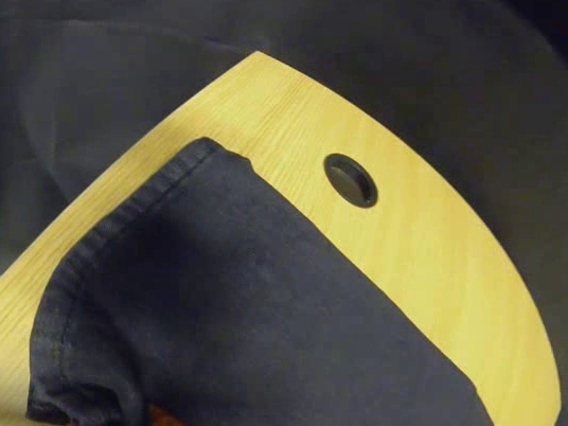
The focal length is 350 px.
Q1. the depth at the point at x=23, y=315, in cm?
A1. 10.9

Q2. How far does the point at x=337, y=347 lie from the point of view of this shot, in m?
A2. 0.174

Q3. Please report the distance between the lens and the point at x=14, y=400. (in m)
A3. 0.086

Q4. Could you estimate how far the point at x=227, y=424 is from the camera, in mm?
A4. 126

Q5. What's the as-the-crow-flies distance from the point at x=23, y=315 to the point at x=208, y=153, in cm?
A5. 14.8

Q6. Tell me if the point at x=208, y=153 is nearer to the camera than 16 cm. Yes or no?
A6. no

